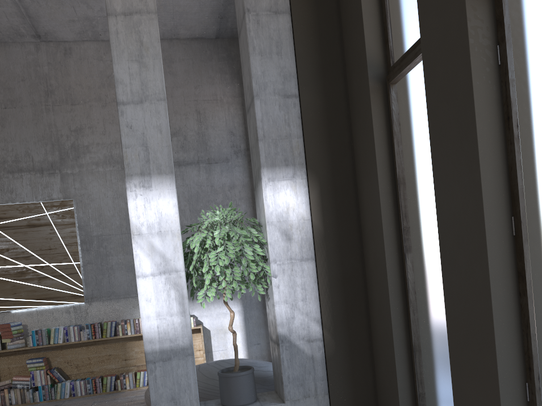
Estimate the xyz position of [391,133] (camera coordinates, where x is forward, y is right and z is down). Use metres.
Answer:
(4.14, 0.97, -0.55)

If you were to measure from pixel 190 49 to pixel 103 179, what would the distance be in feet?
7.80

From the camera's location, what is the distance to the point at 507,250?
267 cm

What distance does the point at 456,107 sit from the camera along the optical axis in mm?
2919

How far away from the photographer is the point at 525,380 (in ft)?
8.51

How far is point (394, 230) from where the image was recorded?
13.2 feet

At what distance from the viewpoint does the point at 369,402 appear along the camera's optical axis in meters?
4.31

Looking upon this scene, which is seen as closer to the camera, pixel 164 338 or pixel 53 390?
pixel 164 338

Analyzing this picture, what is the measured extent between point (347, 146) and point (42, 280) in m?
4.99

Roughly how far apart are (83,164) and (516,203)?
6.33 metres

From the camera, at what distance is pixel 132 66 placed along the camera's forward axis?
14.3 ft

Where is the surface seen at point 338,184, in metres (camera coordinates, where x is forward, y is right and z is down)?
(4.54, 0.61, -0.16)

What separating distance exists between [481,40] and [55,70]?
21.3 feet

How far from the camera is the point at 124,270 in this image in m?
7.38

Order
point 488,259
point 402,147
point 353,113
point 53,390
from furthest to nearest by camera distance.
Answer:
1. point 53,390
2. point 353,113
3. point 402,147
4. point 488,259

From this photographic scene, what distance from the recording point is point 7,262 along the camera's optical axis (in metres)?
7.07

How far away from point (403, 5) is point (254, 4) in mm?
1327

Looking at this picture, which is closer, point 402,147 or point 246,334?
point 402,147

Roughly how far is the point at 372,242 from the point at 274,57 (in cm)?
183

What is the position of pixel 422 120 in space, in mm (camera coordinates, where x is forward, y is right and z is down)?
(3734, 1096, -590)

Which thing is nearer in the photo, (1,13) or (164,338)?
(164,338)

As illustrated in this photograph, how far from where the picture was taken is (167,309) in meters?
4.14

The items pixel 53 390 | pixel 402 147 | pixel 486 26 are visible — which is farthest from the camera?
pixel 53 390
